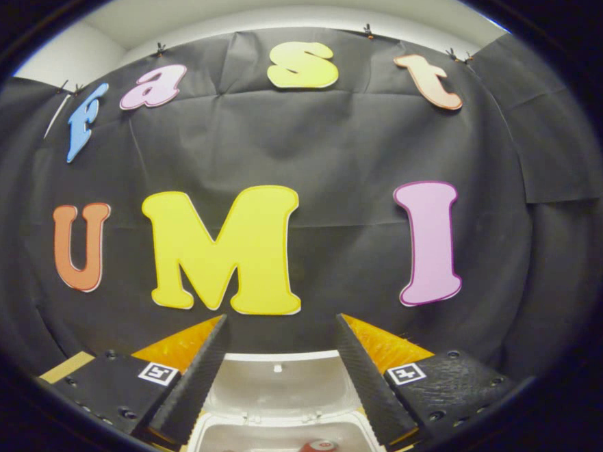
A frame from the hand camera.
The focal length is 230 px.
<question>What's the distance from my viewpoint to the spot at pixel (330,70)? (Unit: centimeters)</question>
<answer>approximately 46.1 centimeters</answer>
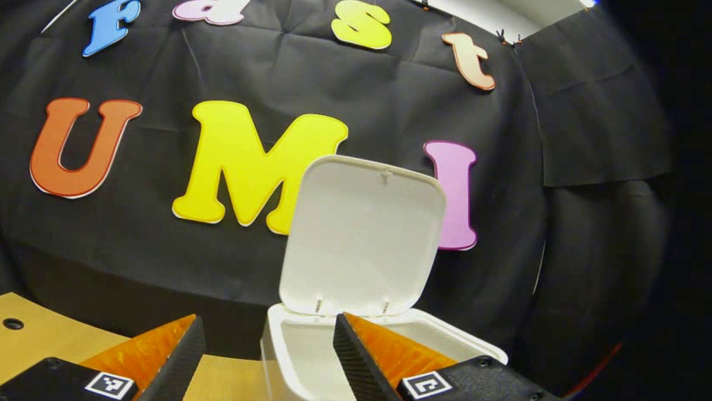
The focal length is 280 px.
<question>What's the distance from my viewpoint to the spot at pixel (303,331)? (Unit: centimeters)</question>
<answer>approximately 23.9 centimeters</answer>
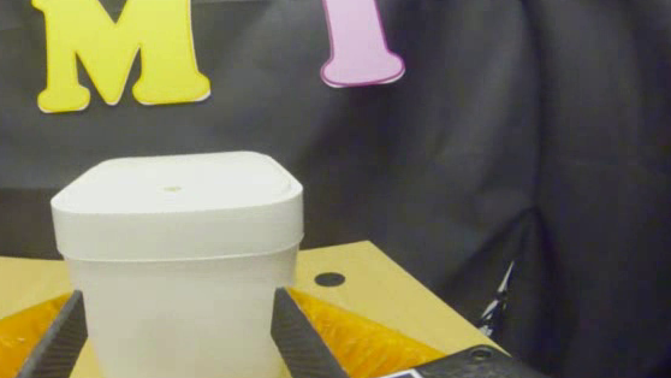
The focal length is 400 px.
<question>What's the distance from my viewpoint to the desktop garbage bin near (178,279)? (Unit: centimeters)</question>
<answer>approximately 27.0 centimeters</answer>
